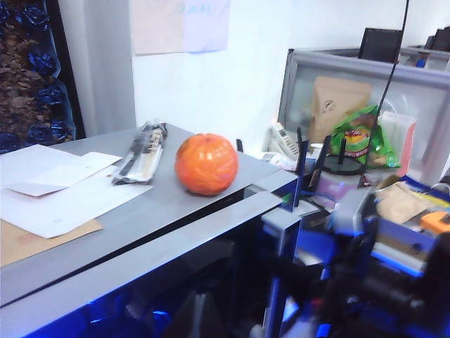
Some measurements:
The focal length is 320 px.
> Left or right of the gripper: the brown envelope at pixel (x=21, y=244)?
Left!
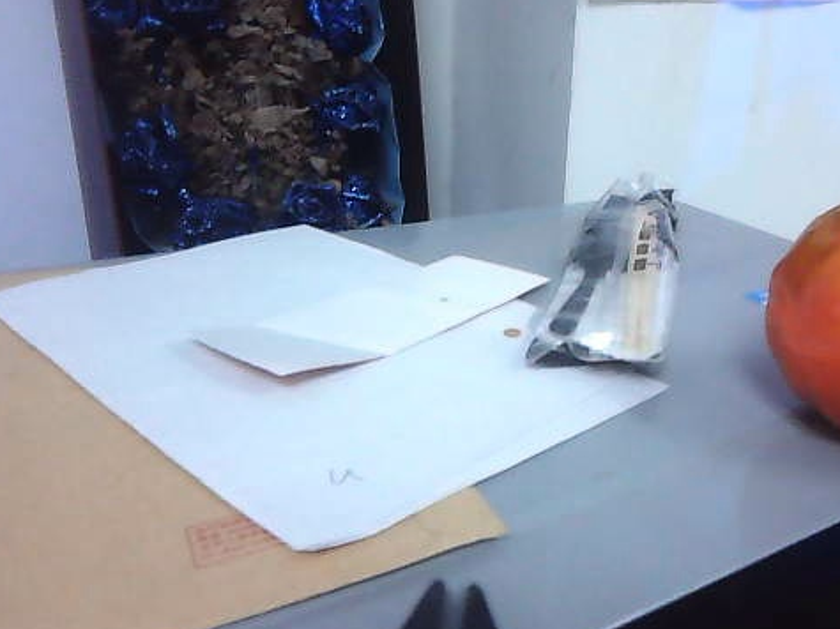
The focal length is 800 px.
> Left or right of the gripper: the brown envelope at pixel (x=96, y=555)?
Left!
